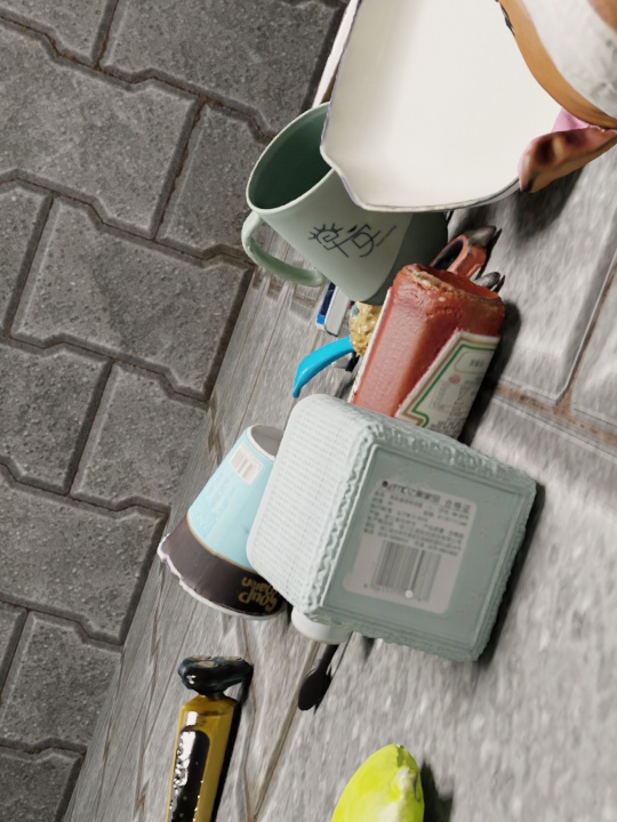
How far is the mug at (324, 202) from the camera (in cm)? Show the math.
Edges: (282, 128), (428, 262)
True span ≈ 12.2 cm
Span in pixels = √((428 − 282)² + (262 − 128)²) = 198 px
Focal length ≈ 1050 px
Distance = focal length × true span ÷ span in pixels = 1050 × 12.2 ÷ 198 = 64.7 cm
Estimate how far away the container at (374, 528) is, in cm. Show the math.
Edges: (265, 486), (511, 570)
True span ≈ 11.1 cm
Span in pixels = √((511 − 265)² + (570 − 486)²) = 260 px
Distance = focal length × true span ÷ span in pixels = 1050 × 11.1 ÷ 260 = 44.8 cm
